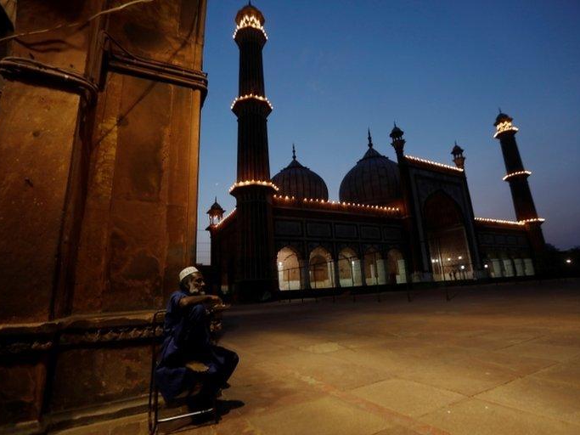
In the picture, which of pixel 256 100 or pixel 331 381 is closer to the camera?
pixel 331 381

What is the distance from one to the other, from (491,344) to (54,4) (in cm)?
560

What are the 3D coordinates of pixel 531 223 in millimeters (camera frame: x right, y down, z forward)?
(25956, 692, 31563)

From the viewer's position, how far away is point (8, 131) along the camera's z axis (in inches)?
83.4

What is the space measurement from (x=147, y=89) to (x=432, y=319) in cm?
605

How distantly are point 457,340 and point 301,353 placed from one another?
2075mm

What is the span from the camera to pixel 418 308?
793 cm

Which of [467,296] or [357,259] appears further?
[357,259]

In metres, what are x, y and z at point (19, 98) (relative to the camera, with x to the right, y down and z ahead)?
(-2.01, -0.88, 2.20)

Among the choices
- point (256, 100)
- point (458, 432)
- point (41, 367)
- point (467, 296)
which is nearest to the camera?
point (458, 432)

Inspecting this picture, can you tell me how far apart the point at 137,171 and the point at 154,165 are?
0.16 m

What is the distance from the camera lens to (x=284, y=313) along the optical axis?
360 inches

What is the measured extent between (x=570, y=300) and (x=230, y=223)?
19200mm

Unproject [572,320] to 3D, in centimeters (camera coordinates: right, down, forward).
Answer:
(443, 162, 459)

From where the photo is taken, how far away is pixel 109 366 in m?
2.17

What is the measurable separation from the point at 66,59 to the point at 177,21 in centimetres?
139

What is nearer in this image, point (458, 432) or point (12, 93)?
point (458, 432)

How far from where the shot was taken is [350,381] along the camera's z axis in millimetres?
2608

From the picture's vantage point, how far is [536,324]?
4493 millimetres

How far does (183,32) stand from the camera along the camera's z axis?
3350 mm

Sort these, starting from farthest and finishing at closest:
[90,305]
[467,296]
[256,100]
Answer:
[256,100] > [467,296] > [90,305]

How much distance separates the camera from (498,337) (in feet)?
12.6

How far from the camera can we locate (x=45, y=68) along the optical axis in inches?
89.4
